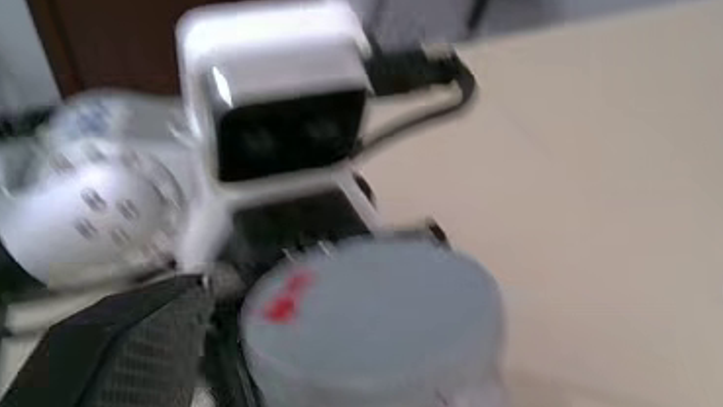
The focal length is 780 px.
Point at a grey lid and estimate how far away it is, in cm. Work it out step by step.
Position in the image: (371, 323)
Edges: (248, 356), (499, 293)
Apparent size = √((499 − 248)² + (356 − 293)²) = 259 px
True size ≈ 5.3 cm
Distance = focal length × true size ÷ apparent size = 780 × 5.3 ÷ 259 = 16.0 cm
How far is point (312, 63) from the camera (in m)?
0.213
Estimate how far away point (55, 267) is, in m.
0.290
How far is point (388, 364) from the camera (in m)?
0.145
